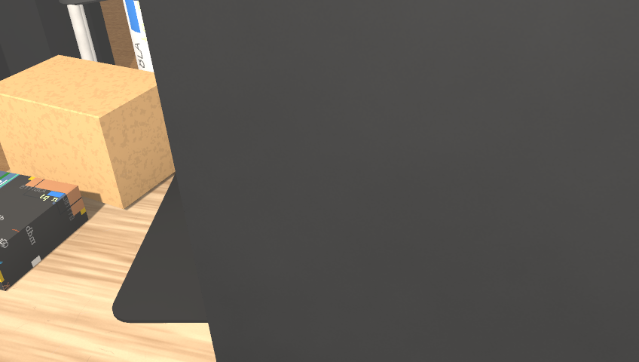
Question: I need the actual distance from the surface at [316, 138] to the box at pixel [86, 128], not the on-screen one. Give it in cm.
Answer: 23.8

Question: What is the Euclidean distance between the surface at [338, 185] and the surface at [99, 67]? Give it in cm.
Answer: 29.9

Question: Say how far the surface at [360, 35] is from the surface at [233, 143]. Give it in cm.
Answer: 6.0

Question: What is the depth value of the surface at [233, 143]? Give it in cm.
Answer: 21.1

Question: Could you figure out which of the box at pixel [86, 128] and the surface at [216, 104] is farther away?
Answer: box at pixel [86, 128]

Question: distance from camera to the surface at [99, 67]? Give it in cm.
Answer: 44.6

Question: Check which of the surface at [338, 185] and the surface at [573, 170] is farther from the camera.
Answer: surface at [338, 185]

Question: Looking at this photo, what's the depth of the surface at [316, 138]? Give it in cm.
Answer: 19.7

